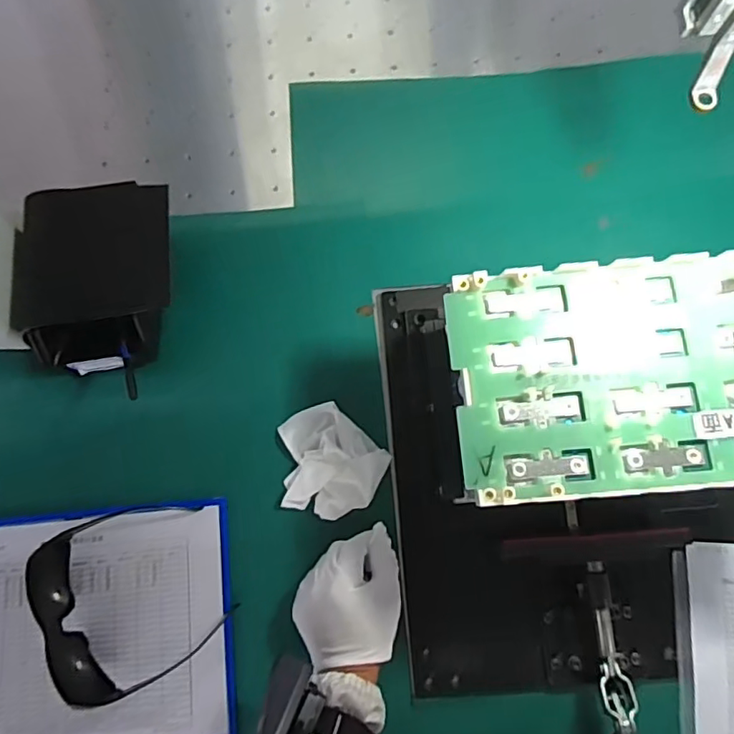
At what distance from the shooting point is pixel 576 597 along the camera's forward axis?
0.524m

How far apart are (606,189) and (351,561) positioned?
0.511m

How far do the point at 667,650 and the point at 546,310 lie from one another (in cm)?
35.0

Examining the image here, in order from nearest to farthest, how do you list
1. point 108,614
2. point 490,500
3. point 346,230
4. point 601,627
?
point 490,500 < point 601,627 < point 108,614 < point 346,230

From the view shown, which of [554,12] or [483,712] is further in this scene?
[554,12]

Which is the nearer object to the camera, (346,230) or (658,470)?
(658,470)

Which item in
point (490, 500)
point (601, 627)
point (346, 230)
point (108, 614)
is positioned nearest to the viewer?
point (490, 500)

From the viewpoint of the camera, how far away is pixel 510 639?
53.1 centimetres

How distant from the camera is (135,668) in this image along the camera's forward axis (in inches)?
20.75

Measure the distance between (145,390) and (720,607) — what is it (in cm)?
59.3

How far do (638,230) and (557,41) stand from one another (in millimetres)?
250

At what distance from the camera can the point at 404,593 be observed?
0.546 meters

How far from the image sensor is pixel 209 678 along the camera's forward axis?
52.3 centimetres

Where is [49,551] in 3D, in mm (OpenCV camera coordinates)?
(-292, 170, 520)

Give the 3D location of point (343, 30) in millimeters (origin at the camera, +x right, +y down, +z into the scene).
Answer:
(-29, -414, 693)

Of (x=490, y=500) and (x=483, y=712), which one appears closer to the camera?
(x=490, y=500)

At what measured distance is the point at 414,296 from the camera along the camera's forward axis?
0.605m

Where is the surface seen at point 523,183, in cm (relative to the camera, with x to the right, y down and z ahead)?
(19.0, -22.3, 68.4)

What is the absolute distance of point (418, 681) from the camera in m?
0.528

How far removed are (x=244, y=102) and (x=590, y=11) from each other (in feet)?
1.432

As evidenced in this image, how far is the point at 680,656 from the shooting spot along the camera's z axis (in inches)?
20.60

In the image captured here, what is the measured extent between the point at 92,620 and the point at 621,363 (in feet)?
1.734

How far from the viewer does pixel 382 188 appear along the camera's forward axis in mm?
672
